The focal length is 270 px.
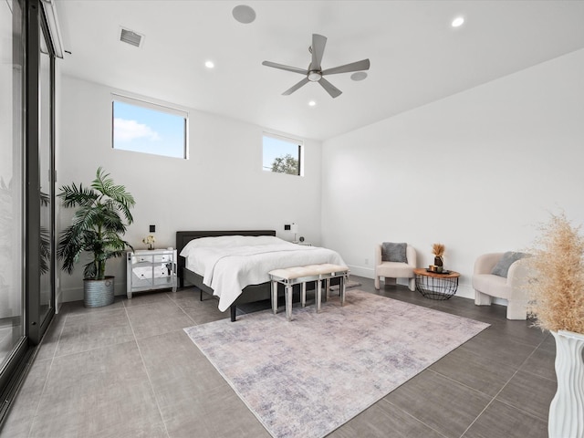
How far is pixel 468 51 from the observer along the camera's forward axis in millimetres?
3305

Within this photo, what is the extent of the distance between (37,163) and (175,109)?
2975 millimetres

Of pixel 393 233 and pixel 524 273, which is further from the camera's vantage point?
pixel 393 233

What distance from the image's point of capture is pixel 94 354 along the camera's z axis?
237 cm

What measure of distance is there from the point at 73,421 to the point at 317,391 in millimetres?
1481

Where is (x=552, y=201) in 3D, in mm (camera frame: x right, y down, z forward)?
(3413, -233, 3541)

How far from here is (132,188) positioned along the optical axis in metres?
4.50

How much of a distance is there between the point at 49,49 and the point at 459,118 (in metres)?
5.70

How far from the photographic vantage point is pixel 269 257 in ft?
11.6

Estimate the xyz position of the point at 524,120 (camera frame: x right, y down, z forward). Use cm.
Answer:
(325, -137, 379)

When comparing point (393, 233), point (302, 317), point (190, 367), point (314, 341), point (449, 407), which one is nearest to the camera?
point (449, 407)

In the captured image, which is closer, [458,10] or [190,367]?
[190,367]

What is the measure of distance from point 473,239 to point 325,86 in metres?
3.26

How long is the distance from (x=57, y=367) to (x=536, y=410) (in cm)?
343

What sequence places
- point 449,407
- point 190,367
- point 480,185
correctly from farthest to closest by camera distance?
point 480,185 > point 190,367 > point 449,407

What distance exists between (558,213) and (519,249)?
2.09ft

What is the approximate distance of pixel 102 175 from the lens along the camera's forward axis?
425cm

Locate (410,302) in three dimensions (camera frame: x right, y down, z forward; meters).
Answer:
(1.75, 1.24, 4.01)

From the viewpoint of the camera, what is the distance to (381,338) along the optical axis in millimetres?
2744

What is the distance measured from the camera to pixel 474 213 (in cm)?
425

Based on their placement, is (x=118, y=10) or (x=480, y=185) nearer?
(x=118, y=10)

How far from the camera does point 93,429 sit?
1.52 metres

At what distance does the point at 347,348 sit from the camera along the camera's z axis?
2.52 metres
